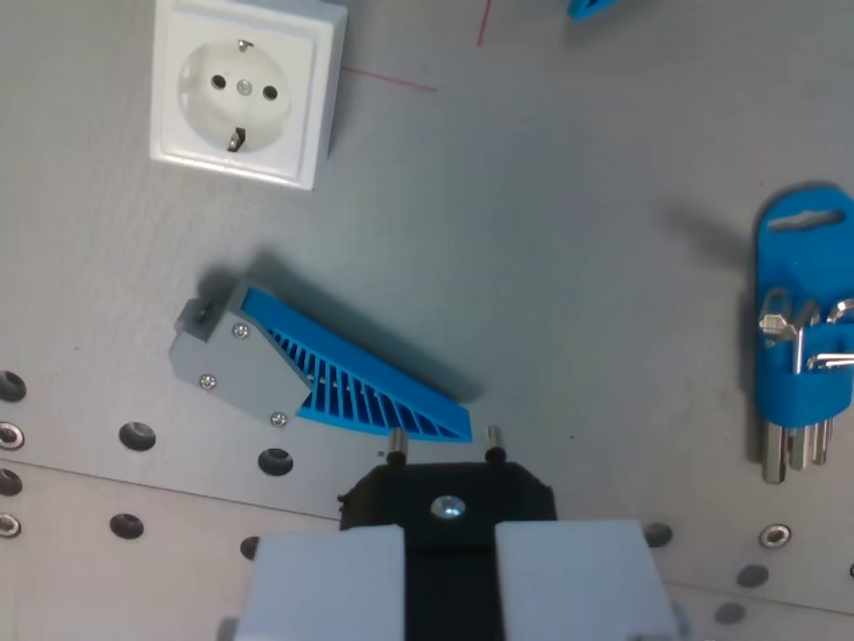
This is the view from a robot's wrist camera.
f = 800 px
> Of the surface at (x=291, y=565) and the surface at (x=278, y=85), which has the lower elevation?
The surface at (x=278, y=85) is lower.
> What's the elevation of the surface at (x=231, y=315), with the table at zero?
It's 0.04 metres up.
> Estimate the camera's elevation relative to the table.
It's 0.34 metres up.
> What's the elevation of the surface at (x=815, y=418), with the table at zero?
It's 0.02 metres up.
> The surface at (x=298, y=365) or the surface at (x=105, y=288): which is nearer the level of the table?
It's the surface at (x=105, y=288).
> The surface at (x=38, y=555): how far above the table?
Its height is 0.00 metres.
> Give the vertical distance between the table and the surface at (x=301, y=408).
It's 0.04 metres up.
